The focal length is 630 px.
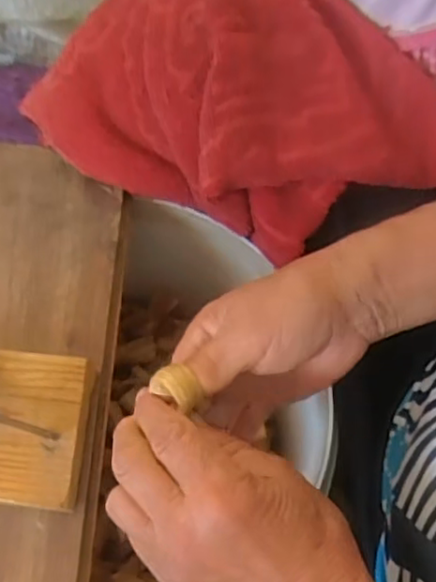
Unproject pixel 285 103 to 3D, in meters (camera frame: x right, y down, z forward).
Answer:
(0.040, -0.108, 0.402)

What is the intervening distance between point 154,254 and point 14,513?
0.799 feet

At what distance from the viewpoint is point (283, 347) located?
30.3cm

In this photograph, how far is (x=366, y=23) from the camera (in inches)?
16.37

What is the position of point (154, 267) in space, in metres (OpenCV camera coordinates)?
(-0.053, -0.016, 0.532)

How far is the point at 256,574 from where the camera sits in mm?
260

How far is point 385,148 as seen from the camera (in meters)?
0.41

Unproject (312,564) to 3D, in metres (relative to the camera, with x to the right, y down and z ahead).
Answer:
(0.042, 0.121, 0.262)

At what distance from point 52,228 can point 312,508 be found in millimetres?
260

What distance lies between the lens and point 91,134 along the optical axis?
43.3 centimetres

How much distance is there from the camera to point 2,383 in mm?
356

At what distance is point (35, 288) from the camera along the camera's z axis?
0.41 metres

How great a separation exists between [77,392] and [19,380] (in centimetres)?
3.5

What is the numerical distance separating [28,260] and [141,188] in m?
0.09

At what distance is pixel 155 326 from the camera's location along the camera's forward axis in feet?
1.83

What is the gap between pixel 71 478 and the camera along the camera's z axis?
339 millimetres

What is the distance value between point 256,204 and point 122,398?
18.9 centimetres

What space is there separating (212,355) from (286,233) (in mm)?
135
